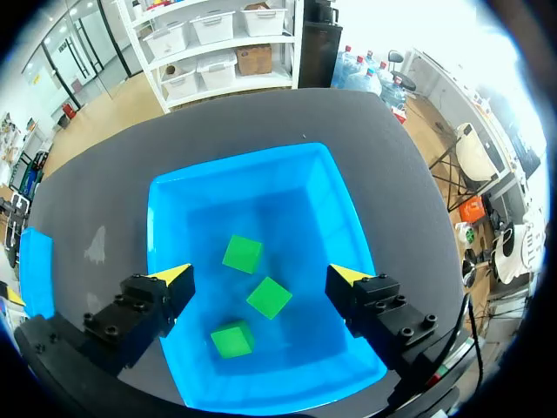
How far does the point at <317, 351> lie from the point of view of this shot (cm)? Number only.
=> 14.3
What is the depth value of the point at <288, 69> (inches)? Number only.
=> 50.1
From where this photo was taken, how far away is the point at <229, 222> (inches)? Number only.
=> 8.0
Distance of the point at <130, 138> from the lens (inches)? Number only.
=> 10.9
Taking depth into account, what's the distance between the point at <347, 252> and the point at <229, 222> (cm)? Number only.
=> 12.8
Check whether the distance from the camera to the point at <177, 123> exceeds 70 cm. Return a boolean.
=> False
